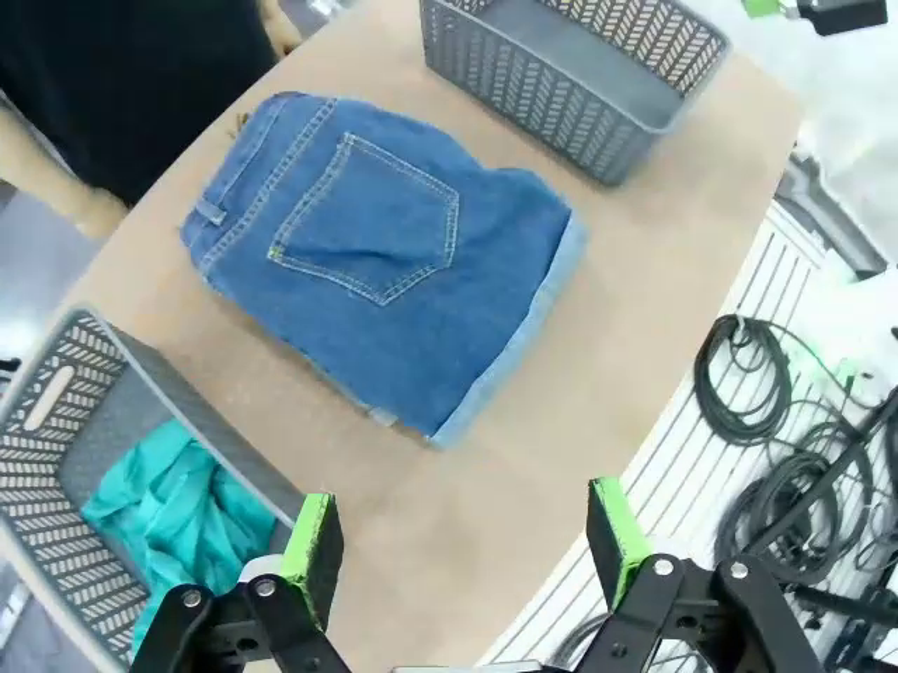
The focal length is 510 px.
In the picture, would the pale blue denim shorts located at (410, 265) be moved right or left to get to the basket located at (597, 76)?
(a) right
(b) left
a
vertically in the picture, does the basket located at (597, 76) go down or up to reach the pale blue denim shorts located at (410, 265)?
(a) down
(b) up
a
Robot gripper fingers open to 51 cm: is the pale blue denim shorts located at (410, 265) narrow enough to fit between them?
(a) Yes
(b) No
a
